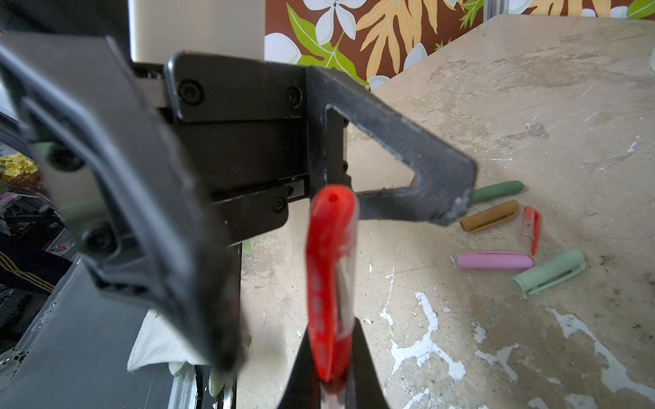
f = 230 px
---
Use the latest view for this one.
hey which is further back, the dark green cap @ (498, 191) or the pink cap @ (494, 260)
dark green cap
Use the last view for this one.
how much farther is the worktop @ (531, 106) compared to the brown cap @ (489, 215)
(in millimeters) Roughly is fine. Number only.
81
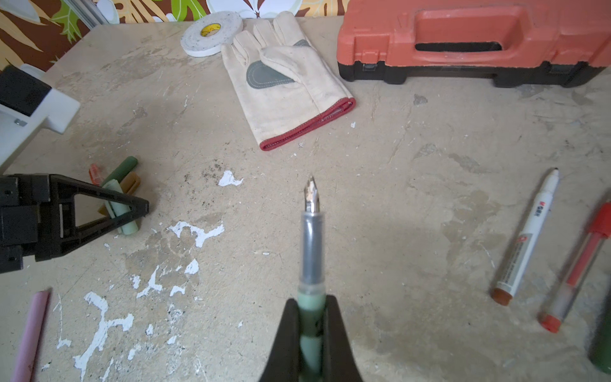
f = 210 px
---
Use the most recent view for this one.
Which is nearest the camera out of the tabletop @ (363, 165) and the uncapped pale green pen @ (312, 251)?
uncapped pale green pen
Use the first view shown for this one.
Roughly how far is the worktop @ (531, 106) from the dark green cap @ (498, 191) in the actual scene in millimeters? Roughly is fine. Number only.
167
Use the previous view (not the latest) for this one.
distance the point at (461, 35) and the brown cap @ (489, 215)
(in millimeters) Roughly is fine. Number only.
571
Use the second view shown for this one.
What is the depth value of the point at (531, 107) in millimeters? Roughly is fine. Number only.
230
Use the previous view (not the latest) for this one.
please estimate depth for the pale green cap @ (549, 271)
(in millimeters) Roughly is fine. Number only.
195
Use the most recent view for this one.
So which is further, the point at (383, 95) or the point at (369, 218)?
point at (383, 95)
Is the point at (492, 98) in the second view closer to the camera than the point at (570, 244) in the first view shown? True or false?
false
